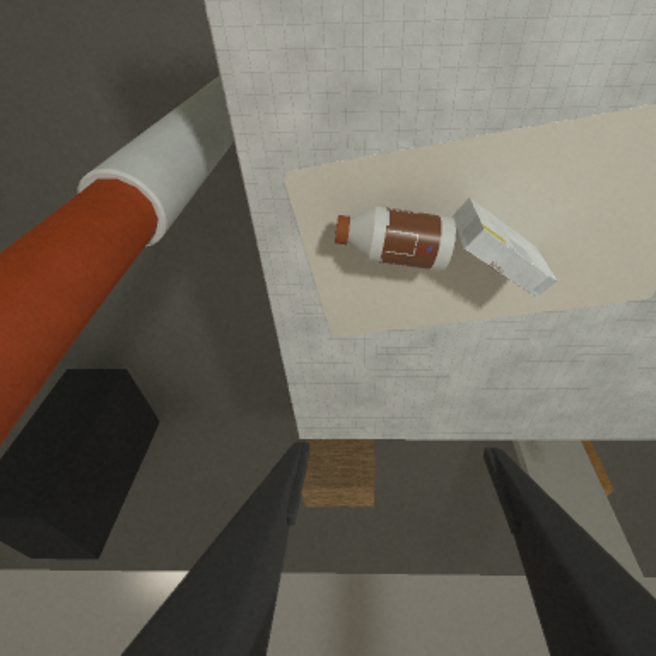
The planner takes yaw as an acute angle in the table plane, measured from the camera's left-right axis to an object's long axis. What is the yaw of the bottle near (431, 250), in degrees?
6
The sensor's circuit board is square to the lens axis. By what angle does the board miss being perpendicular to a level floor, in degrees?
47
